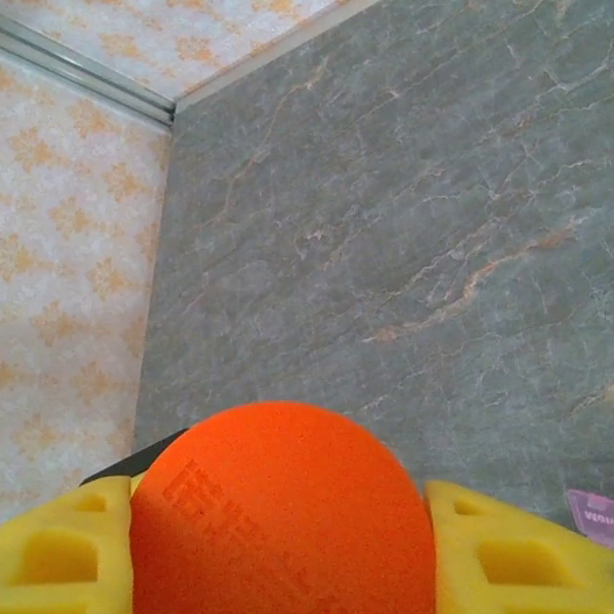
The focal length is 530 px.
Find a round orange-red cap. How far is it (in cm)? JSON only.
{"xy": [279, 526], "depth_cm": 7.7}
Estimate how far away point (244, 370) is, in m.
0.537
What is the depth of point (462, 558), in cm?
6.8
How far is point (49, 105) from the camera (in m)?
0.689
